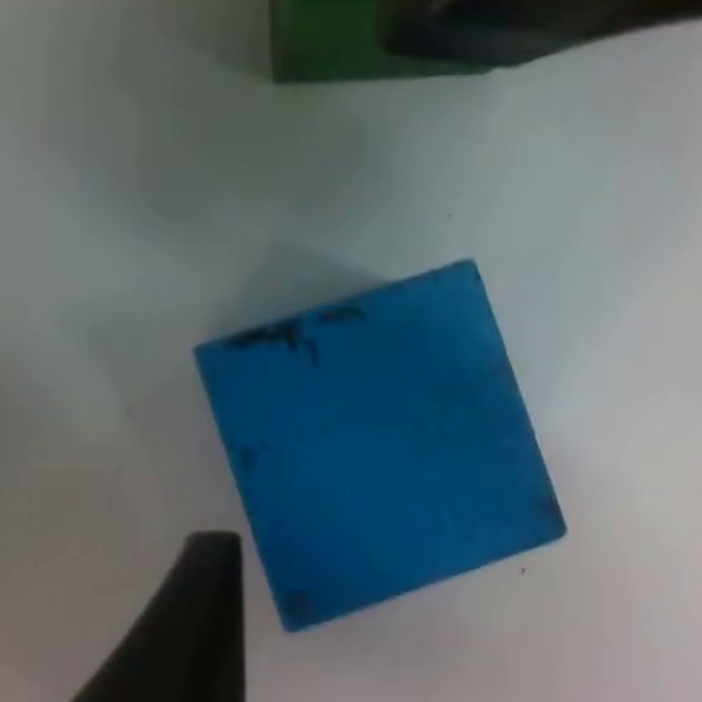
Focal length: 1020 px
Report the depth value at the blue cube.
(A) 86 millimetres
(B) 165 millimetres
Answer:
B
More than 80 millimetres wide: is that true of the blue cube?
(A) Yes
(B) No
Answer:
B
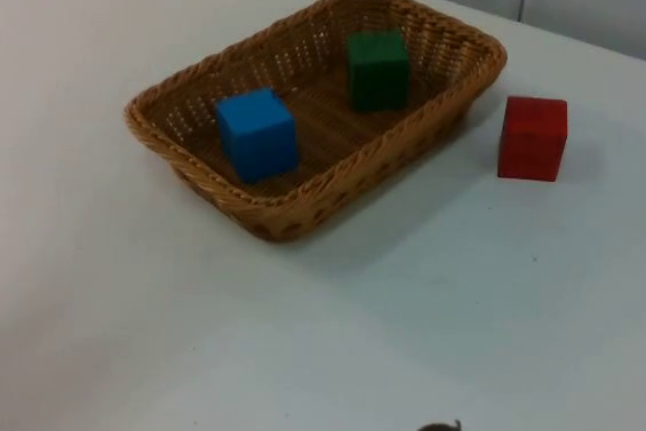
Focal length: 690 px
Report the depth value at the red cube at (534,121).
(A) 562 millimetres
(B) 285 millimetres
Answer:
A
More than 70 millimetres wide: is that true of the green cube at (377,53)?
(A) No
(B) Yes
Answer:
A
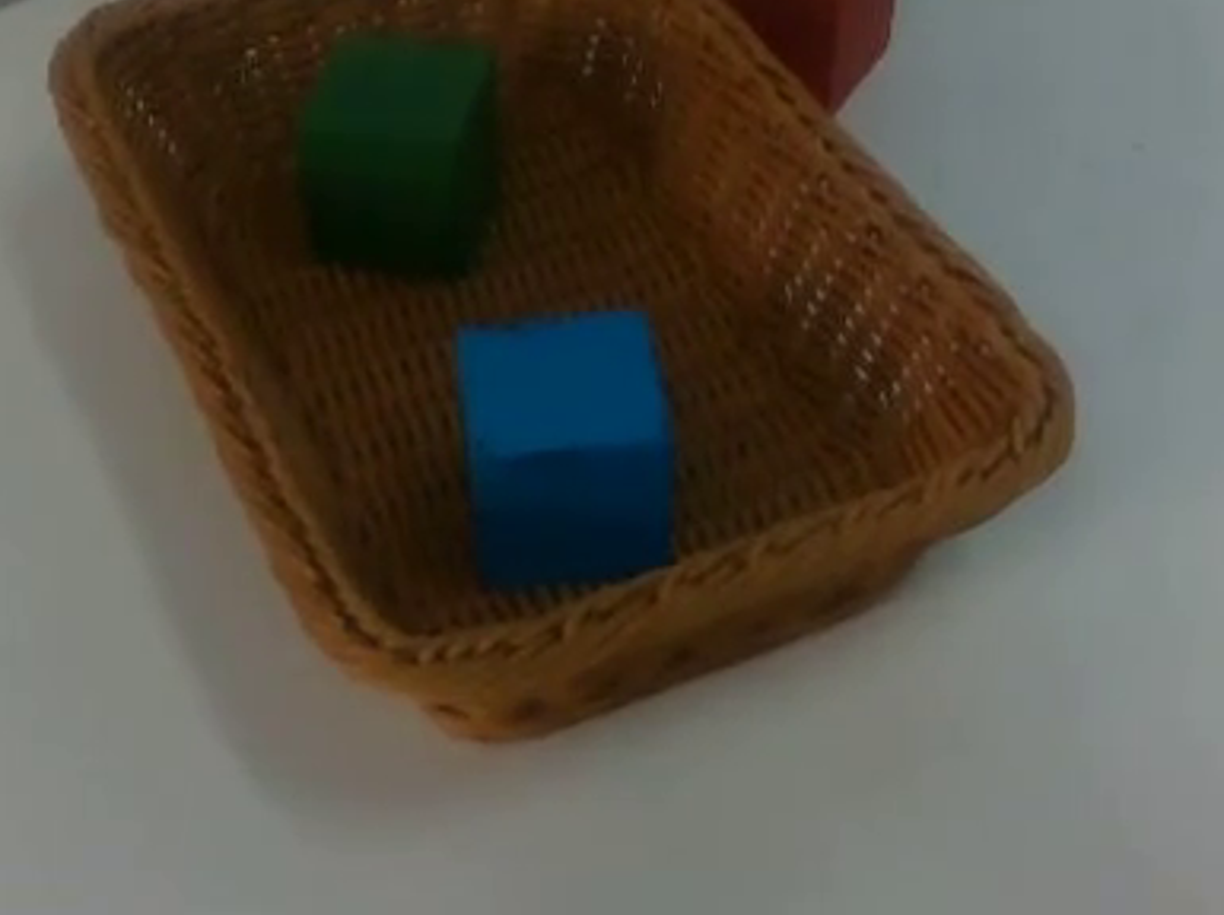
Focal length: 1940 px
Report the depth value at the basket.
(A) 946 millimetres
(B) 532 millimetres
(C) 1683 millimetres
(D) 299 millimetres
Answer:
B
